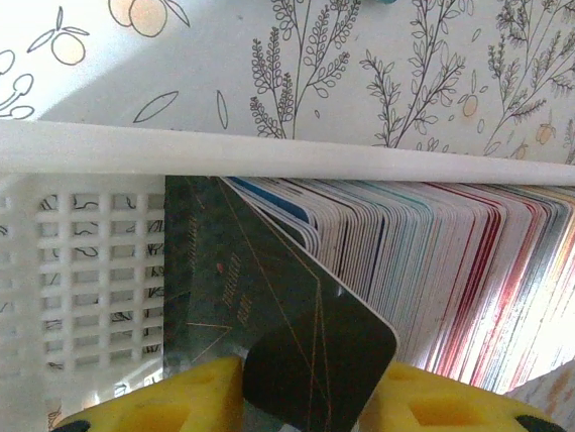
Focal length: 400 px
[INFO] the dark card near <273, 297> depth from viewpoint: 78 mm
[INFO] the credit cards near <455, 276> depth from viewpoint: 105 mm
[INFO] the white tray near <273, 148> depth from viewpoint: 82 mm
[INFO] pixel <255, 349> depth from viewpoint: 85 mm
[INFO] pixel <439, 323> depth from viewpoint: 110 mm
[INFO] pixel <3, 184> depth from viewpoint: 94 mm
